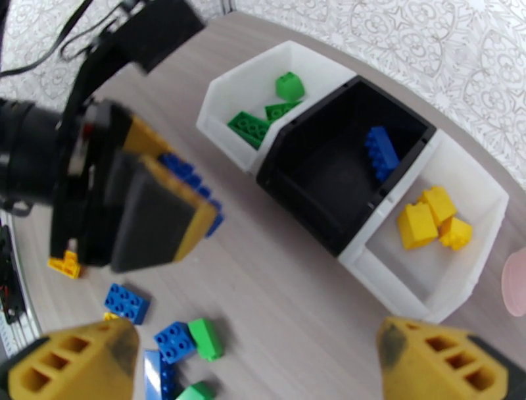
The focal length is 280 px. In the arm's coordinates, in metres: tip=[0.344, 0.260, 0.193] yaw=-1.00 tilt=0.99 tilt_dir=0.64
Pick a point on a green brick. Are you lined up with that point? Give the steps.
Green brick: pixel (203, 333)
Where the gripper would land if lowered vertically: (283, 341)
Offset right in the picture: about -0.072 m
Offset up in the picture: about 0.006 m
Picture right, in the arm's axes = (cos(yaw), sin(yaw)) = (cos(-1.00), sin(-1.00)) = (0.540, -0.841)
Picture up, in the arm's axes = (-sin(yaw), cos(yaw)) = (0.841, 0.540)
Move = offset right * picture right + offset up * picture up = -0.072 * (0.540, -0.841) + 0.006 * (0.841, 0.540) = (-0.034, 0.064) m
Target = tip + move = (0.344, 0.260) + (-0.034, 0.064) = (0.310, 0.324) m
Length of the move = sqrt((-0.034)^2 + 0.064^2) = 0.072 m
Lined up (within 0.02 m)? 0.072 >= 0.02, so no
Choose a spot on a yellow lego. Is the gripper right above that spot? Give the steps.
Yellow lego: pixel (417, 228)
Where the gripper would land if lowered vertically: (283, 341)
Offset right in the picture: about 0.145 m
Offset up in the picture: about 0.097 m
Picture right, in the arm's axes = (cos(yaw), sin(yaw)) = (cos(-1.00), sin(-1.00)) = (0.540, -0.841)
Picture up, in the arm's axes = (-sin(yaw), cos(yaw)) = (0.841, 0.540)
Move = offset right * picture right + offset up * picture up = 0.145 * (0.540, -0.841) + 0.097 * (0.841, 0.540) = (0.160, -0.070) m
Target = tip + move = (0.344, 0.260) + (0.160, -0.070) = (0.504, 0.190) m
Length of the move = sqrt(0.160^2 + (-0.070)^2) = 0.175 m
Lined up (within 0.02 m)? 0.175 >= 0.02, so no
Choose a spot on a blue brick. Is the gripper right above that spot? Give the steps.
Blue brick: pixel (174, 341)
Where the gripper would land if lowered vertically: (283, 341)
Offset right in the picture: about -0.099 m
Offset up in the picture: about -0.004 m
Picture right, in the arm's axes = (cos(yaw), sin(yaw)) = (cos(-1.00), sin(-1.00)) = (0.540, -0.841)
Picture up, in the arm's axes = (-sin(yaw), cos(yaw)) = (0.841, 0.540)
Move = offset right * picture right + offset up * picture up = -0.099 * (0.540, -0.841) + (-0.004) * (0.841, 0.540) = (-0.057, 0.081) m
Target = tip + move = (0.344, 0.260) + (-0.057, 0.081) = (0.287, 0.341) m
Length of the move = sqrt((-0.057)^2 + 0.081^2) = 0.099 m
Lined up (within 0.02 m)? 0.099 >= 0.02, so no
